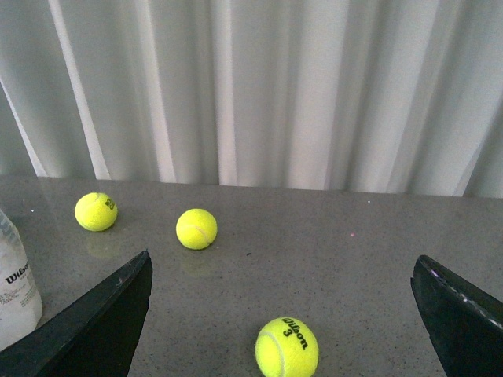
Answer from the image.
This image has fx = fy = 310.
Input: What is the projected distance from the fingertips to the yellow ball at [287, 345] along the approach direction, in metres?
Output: Only counting the approach direction, the yellow ball at [287, 345] is forward of the fingertip plane by 0.122 m.
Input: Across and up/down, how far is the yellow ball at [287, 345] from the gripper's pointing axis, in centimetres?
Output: In the gripper's frame, pointing the fingers straight at the yellow ball at [287, 345] calls for a shift of 2.8 cm to the right and 22.6 cm down.
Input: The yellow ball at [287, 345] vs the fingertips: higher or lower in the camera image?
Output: The yellow ball at [287, 345] is lower in the camera image.
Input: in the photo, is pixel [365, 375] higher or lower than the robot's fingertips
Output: In the photo, pixel [365, 375] appears lower than the robot's fingertips.
